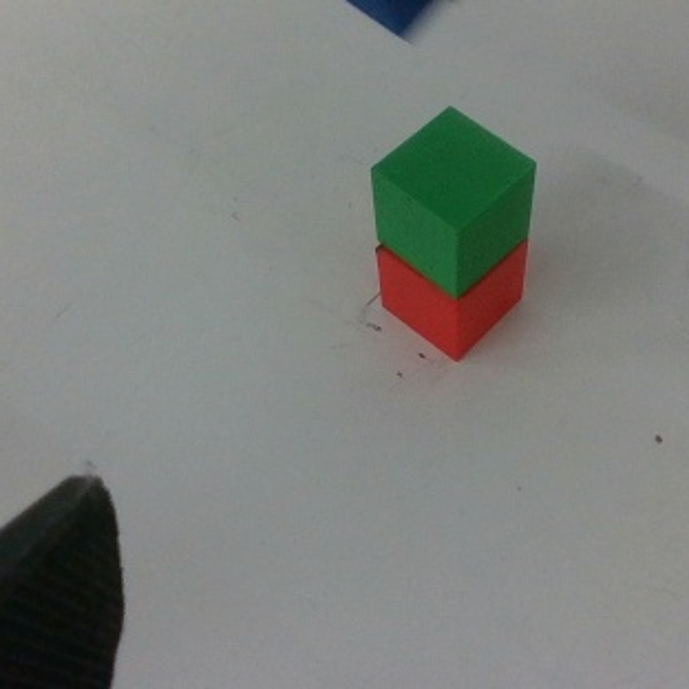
Operator: Give me the width of the green cube near (456, 179), please. (in inches) Just the number.
Robot: 2.7
Operator: Range to the red cube near (449, 321) (inches)? Just the number.
Robot: 18.1
